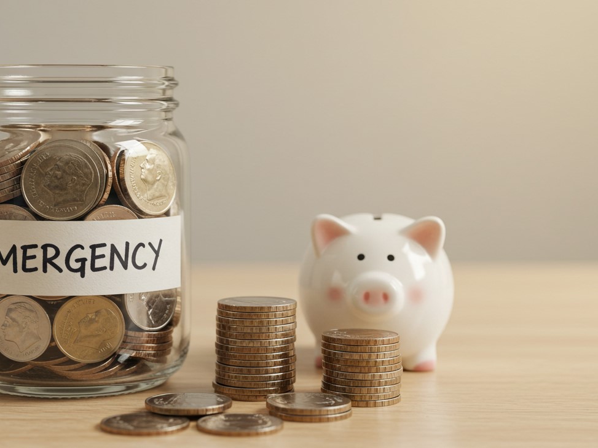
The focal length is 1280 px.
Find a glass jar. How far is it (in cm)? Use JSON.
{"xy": [69, 229], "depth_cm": 37.8}
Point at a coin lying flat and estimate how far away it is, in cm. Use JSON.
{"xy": [143, 423], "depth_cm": 35.8}
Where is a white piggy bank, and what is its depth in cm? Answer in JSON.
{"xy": [380, 280], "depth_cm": 43.3}
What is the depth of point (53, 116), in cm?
39.7
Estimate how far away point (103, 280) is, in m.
0.382
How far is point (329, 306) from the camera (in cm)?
44.3
